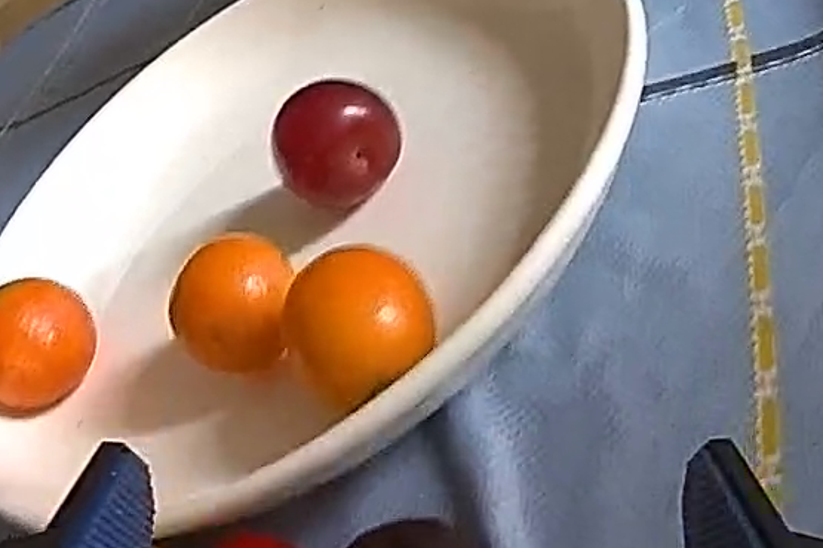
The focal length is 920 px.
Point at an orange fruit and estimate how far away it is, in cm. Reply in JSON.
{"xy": [353, 310], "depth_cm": 19.9}
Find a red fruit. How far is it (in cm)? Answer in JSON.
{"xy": [337, 129], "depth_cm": 26.3}
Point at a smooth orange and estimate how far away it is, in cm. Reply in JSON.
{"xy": [230, 289], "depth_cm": 22.9}
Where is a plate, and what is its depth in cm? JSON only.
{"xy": [501, 28], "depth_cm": 30.8}
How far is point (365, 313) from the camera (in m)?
0.198
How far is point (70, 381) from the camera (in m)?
0.276
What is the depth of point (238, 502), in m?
0.179
